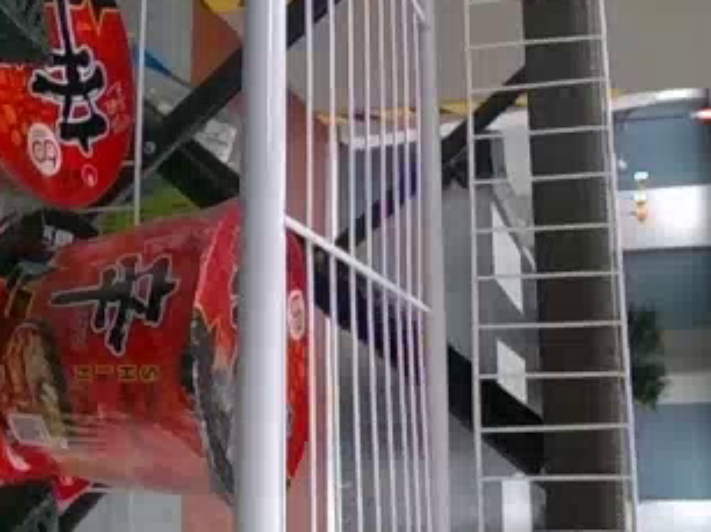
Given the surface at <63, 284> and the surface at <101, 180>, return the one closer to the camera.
surface at <63, 284>
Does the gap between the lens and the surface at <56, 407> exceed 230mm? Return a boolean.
true
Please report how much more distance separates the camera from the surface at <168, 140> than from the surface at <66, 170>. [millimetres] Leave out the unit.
251
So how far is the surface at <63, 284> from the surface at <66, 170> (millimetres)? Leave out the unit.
85
